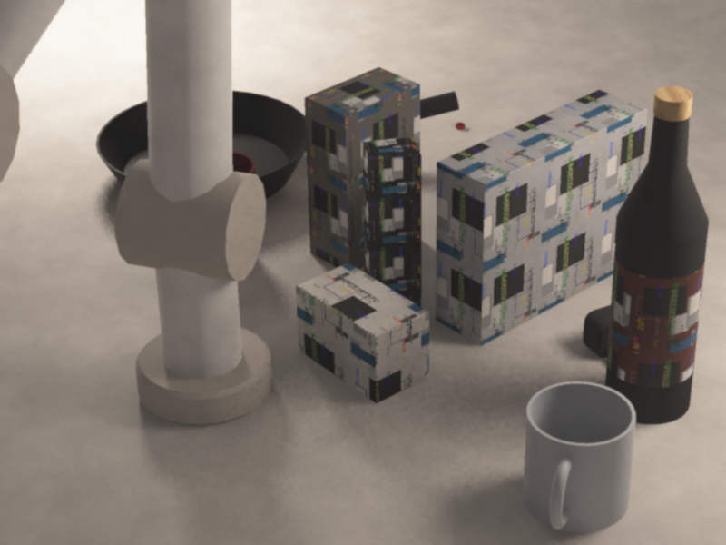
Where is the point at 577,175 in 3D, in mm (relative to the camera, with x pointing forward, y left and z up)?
(1584, -202, 91)

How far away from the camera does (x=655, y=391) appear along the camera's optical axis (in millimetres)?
1457

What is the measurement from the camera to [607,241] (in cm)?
166.0

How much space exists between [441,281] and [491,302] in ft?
0.182

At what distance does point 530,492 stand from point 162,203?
1.266ft

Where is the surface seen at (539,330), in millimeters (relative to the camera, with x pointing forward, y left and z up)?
(1607, -169, -55)

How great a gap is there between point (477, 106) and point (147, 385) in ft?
2.295

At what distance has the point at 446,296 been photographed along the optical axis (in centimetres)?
159.7

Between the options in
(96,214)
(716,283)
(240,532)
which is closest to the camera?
(240,532)

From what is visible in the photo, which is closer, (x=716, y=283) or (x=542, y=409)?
(x=542, y=409)

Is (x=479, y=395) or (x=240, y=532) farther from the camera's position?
(x=479, y=395)

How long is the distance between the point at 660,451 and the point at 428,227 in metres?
0.433

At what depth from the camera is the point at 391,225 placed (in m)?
1.550

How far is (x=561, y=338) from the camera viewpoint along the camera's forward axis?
1.594 metres

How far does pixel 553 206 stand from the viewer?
157.6 centimetres

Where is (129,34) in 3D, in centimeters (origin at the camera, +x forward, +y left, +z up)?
(222.8, 31.0, 31.4)

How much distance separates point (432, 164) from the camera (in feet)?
6.231

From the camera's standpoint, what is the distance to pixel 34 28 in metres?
1.192

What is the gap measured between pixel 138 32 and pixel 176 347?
0.862 metres

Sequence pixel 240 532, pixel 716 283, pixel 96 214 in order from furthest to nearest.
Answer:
pixel 96 214 → pixel 716 283 → pixel 240 532

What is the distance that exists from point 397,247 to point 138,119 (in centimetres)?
49.9

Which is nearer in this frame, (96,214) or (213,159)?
(213,159)

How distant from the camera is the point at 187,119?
1368 mm
